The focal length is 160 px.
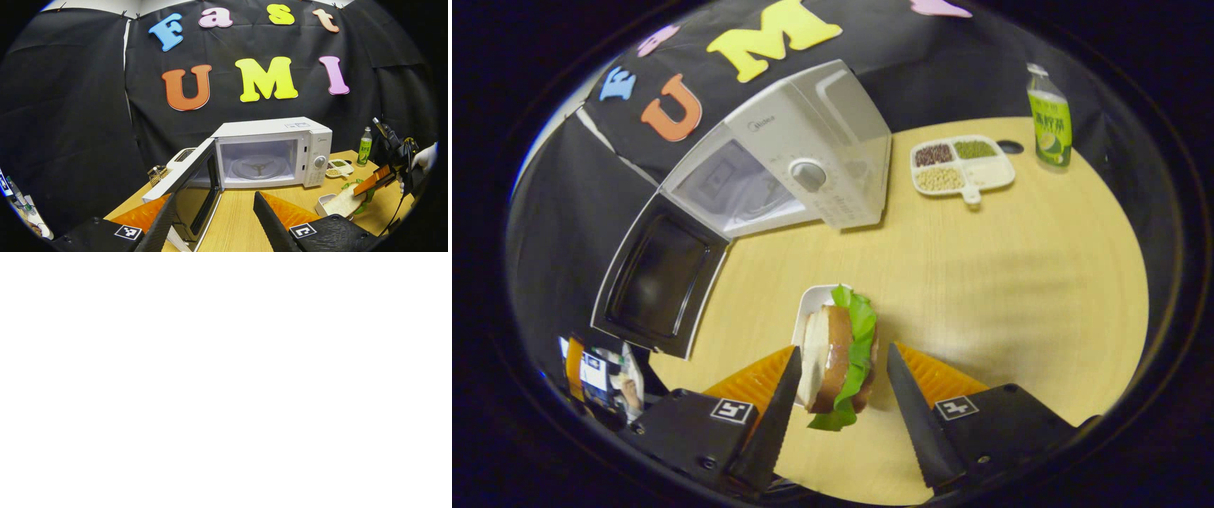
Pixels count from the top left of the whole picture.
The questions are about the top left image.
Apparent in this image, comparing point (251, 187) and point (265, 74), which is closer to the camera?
point (251, 187)

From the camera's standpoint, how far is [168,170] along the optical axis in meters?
0.45

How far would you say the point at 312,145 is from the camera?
39.5 cm

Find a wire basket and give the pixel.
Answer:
[156,176]

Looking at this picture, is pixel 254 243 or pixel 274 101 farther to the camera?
pixel 274 101

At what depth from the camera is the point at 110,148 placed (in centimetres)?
67.1

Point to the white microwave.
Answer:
(272, 146)

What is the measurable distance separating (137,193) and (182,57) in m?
0.84

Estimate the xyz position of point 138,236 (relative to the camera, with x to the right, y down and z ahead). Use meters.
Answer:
(-0.049, 0.072, 0.054)

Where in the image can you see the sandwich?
(344,203)

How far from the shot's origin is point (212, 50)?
2.595ft

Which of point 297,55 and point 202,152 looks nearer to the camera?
point 202,152

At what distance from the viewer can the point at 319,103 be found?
0.75 m

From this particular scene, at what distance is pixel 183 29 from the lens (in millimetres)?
765

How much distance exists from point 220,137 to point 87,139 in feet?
2.30

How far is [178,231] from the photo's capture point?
0.662 feet

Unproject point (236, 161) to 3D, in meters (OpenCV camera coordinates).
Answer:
(0.053, 0.176, 0.640)

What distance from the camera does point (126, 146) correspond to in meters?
0.77

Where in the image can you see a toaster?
(182,156)

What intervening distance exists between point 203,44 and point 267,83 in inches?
18.26

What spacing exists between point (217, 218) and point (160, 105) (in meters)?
0.73
